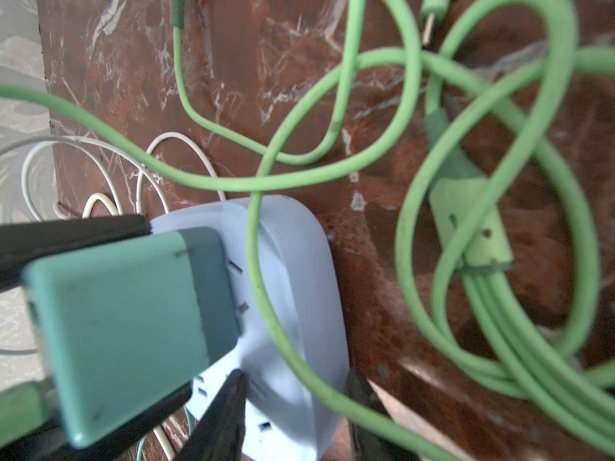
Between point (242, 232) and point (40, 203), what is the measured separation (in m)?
0.525

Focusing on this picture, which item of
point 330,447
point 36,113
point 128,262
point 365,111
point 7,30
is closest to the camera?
point 128,262

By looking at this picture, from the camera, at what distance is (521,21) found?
6.4cm

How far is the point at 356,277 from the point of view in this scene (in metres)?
0.098

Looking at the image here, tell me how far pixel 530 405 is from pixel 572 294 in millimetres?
31

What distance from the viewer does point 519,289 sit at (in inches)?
2.80

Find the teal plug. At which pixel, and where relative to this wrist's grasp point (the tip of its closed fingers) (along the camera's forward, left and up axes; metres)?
[124, 319], offset (-0.034, 0.037, 0.031)

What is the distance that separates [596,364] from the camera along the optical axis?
65 mm

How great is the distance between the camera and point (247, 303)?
0.086 meters

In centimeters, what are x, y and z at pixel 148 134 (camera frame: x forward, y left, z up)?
(17.4, 11.0, 6.2)

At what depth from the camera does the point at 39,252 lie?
0.059m

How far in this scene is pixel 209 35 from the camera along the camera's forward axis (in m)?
0.126

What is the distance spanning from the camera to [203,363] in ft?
0.246

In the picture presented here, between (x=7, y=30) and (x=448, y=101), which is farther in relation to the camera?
(x=7, y=30)

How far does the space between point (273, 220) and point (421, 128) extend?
5.2cm

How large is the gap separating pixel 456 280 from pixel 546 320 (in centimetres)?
2.1

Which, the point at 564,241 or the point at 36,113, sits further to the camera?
the point at 36,113

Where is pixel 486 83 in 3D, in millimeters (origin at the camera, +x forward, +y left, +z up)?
(66, -43, 33)
